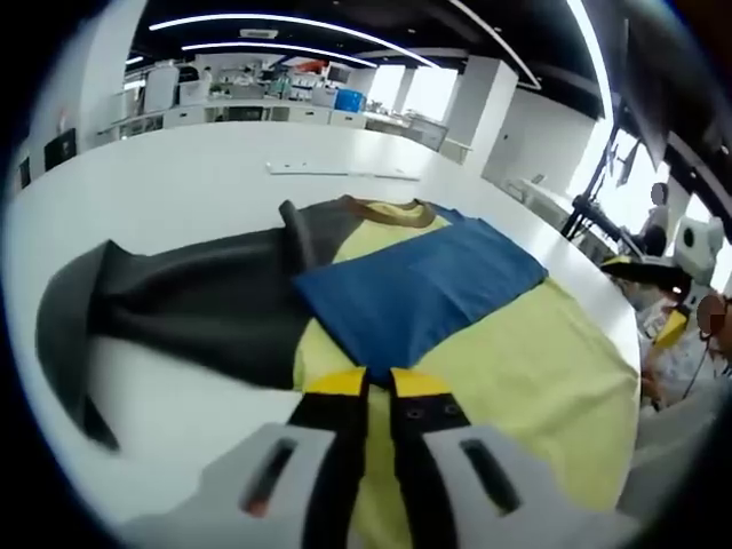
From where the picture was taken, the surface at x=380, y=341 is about 0.14 meters away.
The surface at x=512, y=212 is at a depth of 0.53 meters.
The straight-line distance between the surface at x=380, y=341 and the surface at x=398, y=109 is 7.05 meters.
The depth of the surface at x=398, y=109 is 5.58 meters.
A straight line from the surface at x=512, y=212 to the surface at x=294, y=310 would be 0.58 meters long.
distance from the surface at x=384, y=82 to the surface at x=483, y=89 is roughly 3.76 meters
